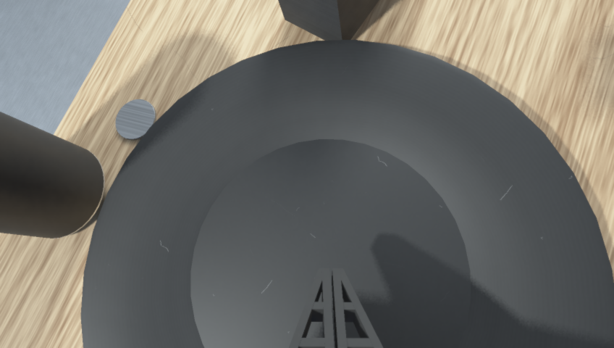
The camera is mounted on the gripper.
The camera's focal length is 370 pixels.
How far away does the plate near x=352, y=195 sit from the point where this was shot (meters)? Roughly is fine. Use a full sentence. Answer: The z-distance from the camera to the plate near x=352, y=195 is 0.18 m.
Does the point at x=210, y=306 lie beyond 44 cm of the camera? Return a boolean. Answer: False
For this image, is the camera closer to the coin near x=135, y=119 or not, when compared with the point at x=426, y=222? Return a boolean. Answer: False
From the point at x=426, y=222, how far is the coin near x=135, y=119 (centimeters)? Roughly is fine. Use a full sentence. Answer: The distance separating the point at x=426, y=222 and the coin near x=135, y=119 is roughly 17 cm.
